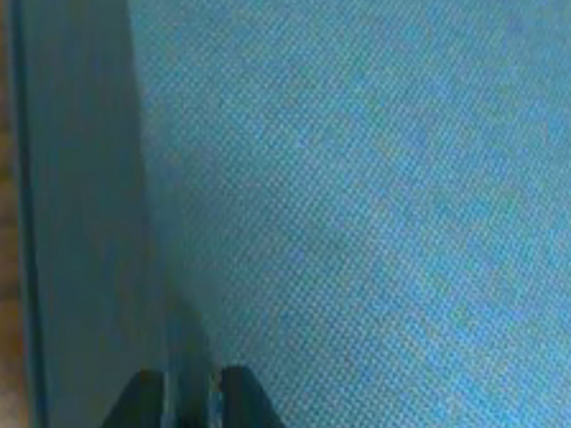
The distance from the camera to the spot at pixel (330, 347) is 5 inches.
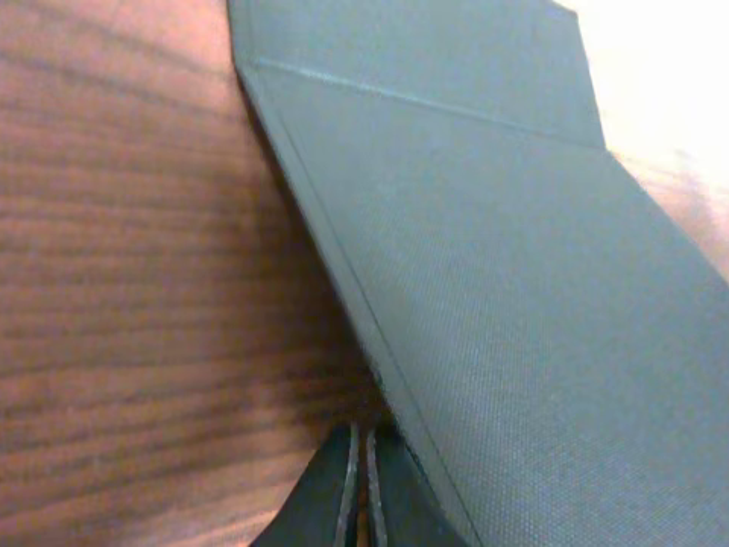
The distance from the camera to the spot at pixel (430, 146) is 7 inches.
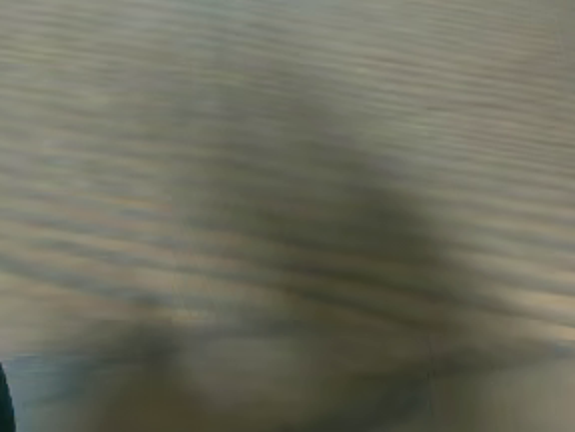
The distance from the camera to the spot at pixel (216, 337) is 7 inches.
